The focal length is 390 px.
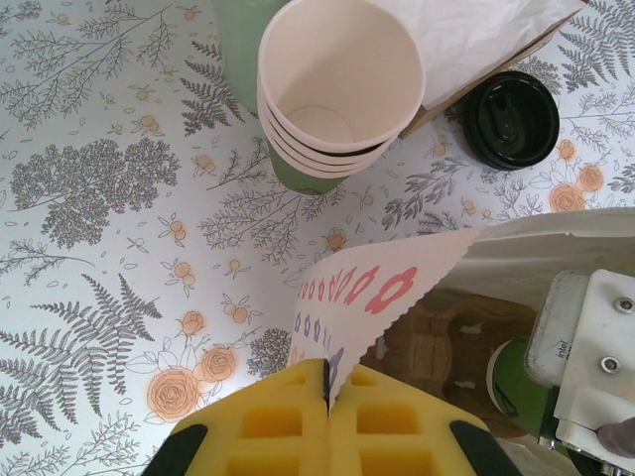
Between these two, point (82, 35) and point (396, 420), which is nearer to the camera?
point (396, 420)

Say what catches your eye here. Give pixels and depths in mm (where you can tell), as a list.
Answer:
- loose black lid (513, 119): 372 mm
- green cup (506, 382)

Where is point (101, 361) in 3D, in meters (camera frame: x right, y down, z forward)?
(-0.174, 0.097, 0.304)

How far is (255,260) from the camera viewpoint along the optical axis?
0.333m

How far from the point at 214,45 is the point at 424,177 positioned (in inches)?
9.06

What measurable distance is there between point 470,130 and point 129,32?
0.321 meters

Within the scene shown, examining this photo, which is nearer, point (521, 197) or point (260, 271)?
point (260, 271)

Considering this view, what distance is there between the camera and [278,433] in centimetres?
7.3

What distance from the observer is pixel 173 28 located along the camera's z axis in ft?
1.148

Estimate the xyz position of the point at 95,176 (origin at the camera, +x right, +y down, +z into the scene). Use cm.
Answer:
(-18.9, -5.3, 32.2)

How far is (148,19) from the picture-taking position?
1.140 ft

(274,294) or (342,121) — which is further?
(274,294)

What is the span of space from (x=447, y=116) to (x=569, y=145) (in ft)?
0.444

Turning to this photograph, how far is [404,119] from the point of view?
20.2cm

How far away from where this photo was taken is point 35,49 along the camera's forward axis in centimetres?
32.9

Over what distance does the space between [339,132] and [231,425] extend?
0.260m

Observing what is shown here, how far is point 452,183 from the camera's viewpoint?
37.1cm

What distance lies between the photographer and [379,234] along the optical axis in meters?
0.353
